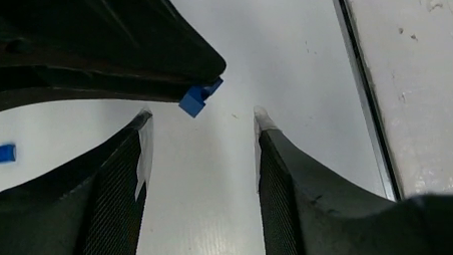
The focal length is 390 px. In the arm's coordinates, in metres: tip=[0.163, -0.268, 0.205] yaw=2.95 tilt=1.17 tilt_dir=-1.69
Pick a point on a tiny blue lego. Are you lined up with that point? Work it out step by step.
Tiny blue lego: at (6, 152)
Spot straight below the gripper: (253, 162)
Offset right in the image ~ -0.234 m
Offset up in the image ~ 0.009 m
Image right, in the arm's axes = (cos(yaw), sin(yaw)) = (cos(2.95), sin(2.95)) = (-0.982, 0.190)
Image up, in the arm's axes = (-sin(yaw), cos(yaw)) = (-0.190, -0.982)
Move = offset right * image right + offset up * image up = -0.234 * (-0.982, 0.190) + 0.009 * (-0.190, -0.982) = (0.228, -0.053) m
Target = tip + move = (0.163, -0.268) + (0.228, -0.053) = (0.391, -0.321) m
Length of the move = sqrt(0.228**2 + (-0.053)**2) = 0.234 m
Lined up (within 0.02 m)? 0.234 >= 0.02, so no
